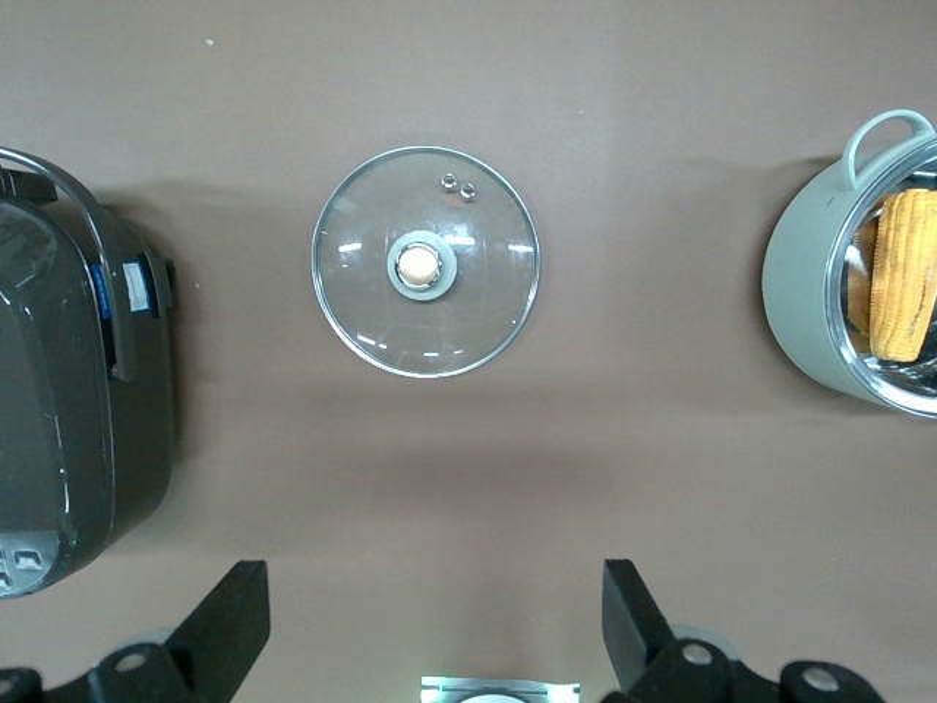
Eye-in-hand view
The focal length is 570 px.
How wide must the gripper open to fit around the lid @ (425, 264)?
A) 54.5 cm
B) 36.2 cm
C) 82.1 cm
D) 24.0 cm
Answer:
D)
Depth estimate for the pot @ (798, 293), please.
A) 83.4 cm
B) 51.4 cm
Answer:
B)
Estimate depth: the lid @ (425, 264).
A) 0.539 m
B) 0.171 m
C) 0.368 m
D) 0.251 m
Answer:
A)
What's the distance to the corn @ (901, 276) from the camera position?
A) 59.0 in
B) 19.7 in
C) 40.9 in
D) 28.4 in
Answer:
B)
